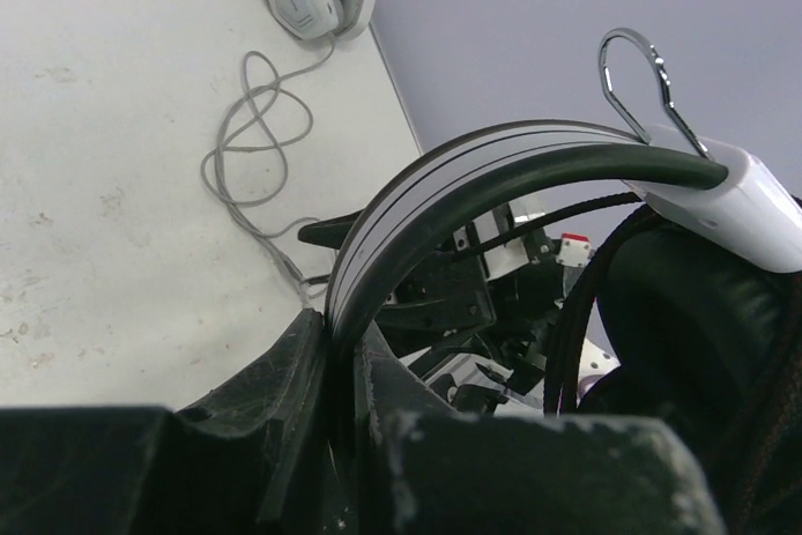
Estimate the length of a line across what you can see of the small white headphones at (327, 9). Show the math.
Actual size ~ 14.5 cm
Edges: (272, 9), (372, 9)
Apparent size = 372 - 272 = 100 px
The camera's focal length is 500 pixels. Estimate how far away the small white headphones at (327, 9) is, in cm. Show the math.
Distance = focal length * actual size / apparent size = 500 * 14.5 / 100 = 72.5 cm
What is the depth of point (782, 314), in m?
0.124
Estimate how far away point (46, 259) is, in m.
0.480
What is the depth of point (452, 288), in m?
0.363
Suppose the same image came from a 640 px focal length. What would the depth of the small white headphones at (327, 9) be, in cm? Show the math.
Distance = focal length * actual size / apparent size = 640 * 14.5 / 100 = 92.8 cm
